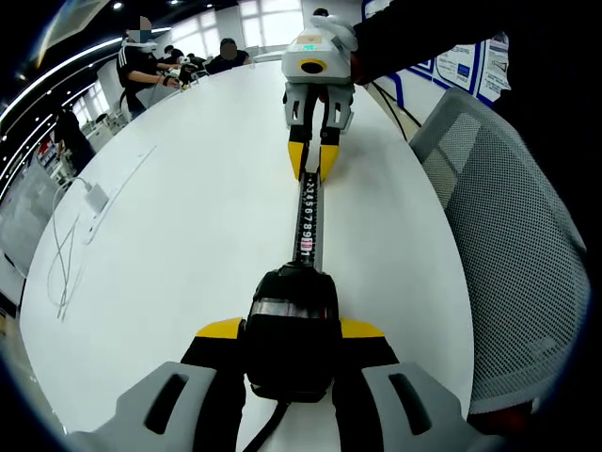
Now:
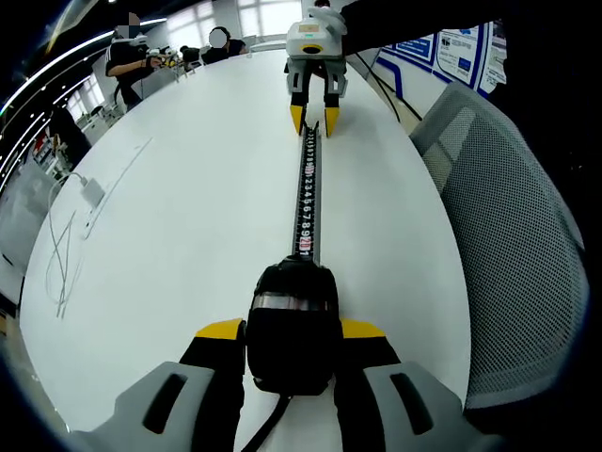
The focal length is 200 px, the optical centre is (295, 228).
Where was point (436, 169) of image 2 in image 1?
[436, 175]
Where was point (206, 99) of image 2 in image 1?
[209, 109]
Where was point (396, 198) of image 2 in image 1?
[396, 204]
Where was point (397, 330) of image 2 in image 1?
[397, 332]
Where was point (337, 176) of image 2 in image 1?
[337, 184]
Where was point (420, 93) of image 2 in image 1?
[421, 101]
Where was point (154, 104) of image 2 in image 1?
[158, 113]
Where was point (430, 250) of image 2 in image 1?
[430, 254]
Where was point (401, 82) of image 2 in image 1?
[401, 91]
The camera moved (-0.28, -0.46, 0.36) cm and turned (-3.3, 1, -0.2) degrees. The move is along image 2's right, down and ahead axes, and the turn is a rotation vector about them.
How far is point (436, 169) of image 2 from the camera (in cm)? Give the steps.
Match in image 1: (436, 175)
Lens distortion: too large to triangulate
Depth ≈ 26.6 cm
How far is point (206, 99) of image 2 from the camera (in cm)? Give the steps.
Match in image 1: (209, 109)
Lens distortion: too large to triangulate
Depth ≈ 46.9 cm
